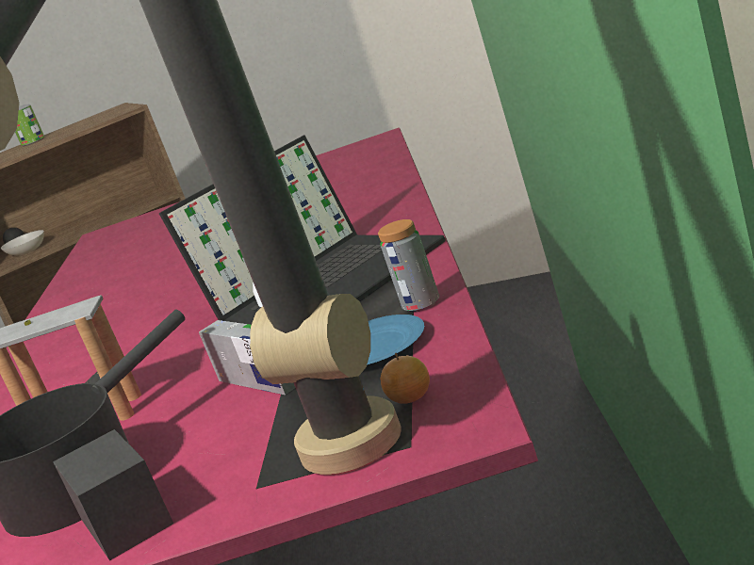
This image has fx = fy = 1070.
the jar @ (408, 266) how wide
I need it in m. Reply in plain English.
Roughly 0.06m.
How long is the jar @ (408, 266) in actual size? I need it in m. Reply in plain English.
Looks like 0.14m.
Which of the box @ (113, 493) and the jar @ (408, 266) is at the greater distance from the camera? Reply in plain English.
The jar.
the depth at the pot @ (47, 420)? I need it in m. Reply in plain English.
Around 1.54m.
